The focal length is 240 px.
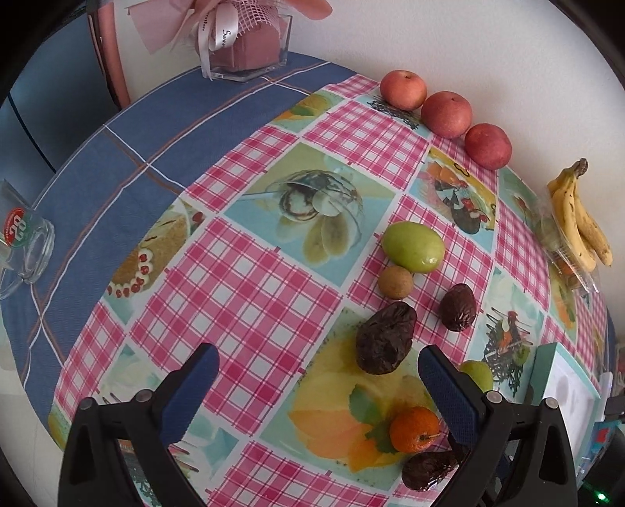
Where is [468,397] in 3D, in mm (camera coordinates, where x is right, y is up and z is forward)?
(53, -43, 64)

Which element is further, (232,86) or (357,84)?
(357,84)

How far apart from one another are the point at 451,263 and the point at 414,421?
0.147m

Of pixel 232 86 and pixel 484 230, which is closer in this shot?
pixel 484 230

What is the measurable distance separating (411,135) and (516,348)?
0.290m

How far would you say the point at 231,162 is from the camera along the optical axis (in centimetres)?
21.0

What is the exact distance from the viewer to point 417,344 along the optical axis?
0.174 m

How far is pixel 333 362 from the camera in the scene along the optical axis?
0.162 metres

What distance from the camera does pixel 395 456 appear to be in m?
0.140

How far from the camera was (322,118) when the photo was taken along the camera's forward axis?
0.807 feet

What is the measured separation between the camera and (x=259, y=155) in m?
0.216

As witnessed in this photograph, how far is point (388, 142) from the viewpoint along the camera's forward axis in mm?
244

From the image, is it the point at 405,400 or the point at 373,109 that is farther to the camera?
the point at 373,109

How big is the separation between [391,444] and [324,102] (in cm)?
38.2

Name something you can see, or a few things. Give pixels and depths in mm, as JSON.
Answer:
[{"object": "dark wrinkled oval fruit", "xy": [385, 337], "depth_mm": 140}]

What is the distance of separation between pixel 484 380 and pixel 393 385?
73 mm

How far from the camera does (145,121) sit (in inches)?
8.81

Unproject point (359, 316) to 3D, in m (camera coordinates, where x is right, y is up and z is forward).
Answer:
(0.031, -0.031, 0.174)
